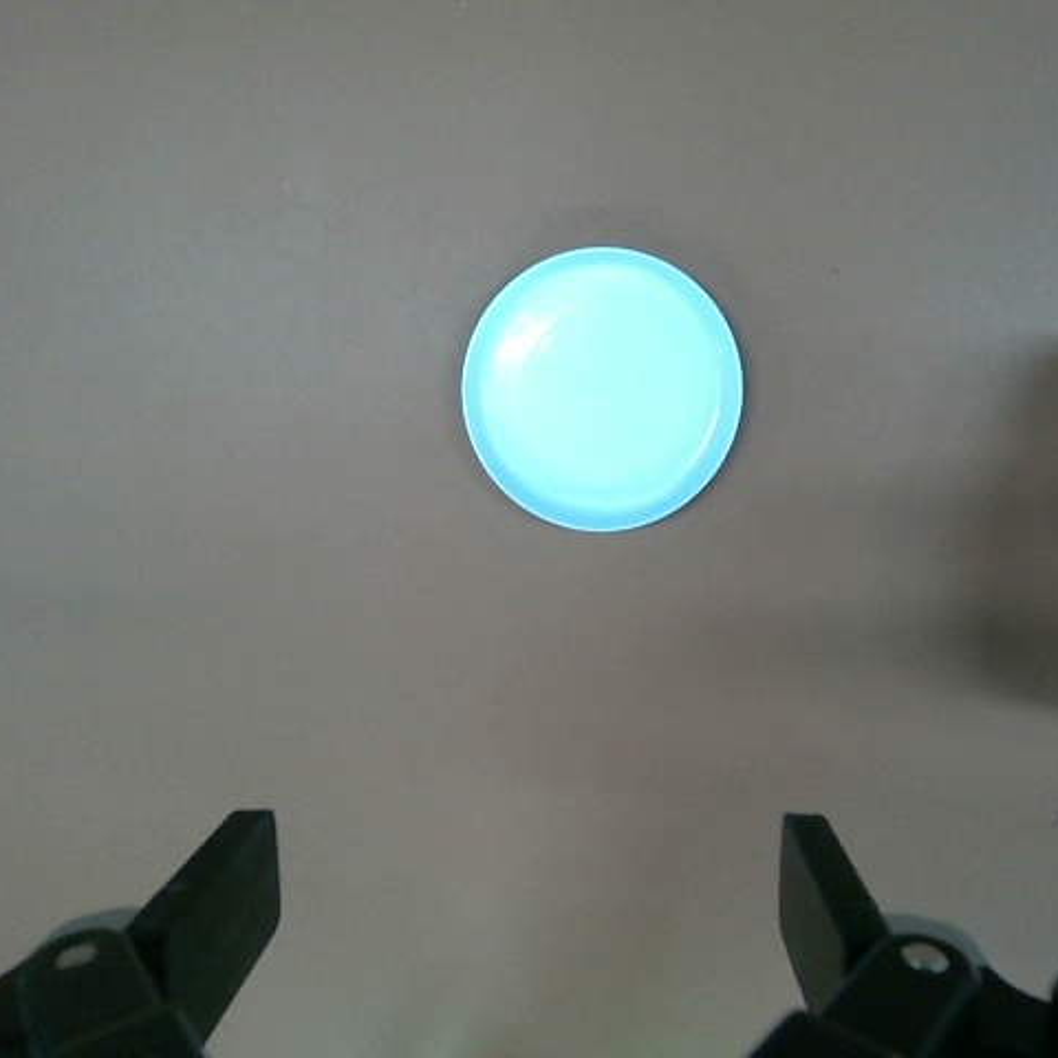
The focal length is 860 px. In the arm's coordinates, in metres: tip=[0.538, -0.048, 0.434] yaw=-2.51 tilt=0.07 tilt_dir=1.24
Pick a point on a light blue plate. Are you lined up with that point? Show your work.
Light blue plate: pixel (602, 373)
Spot straight below the gripper: (605, 545)
Error right in the picture ≈ 0.001 m
Error up in the picture ≈ 0.118 m
Picture right, in the arm's axes = (cos(yaw), sin(yaw)) = (cos(-2.51), sin(-2.51)) = (-0.807, -0.590)
Picture up, in the arm's axes = (-sin(yaw), cos(yaw)) = (0.590, -0.807)
Move = error right × picture right + error up × picture up = 0.001 × (-0.807, -0.590) + 0.118 × (0.590, -0.807) = (0.069, -0.096) m
New position = tip + move = (0.538, -0.048) + (0.069, -0.096) = (0.607, -0.144) m
Length of the move = √(0.069² + (-0.096)²) = 0.118 m
Lined up (within 0.02 m)? 0.118 ≥ 0.02, so no
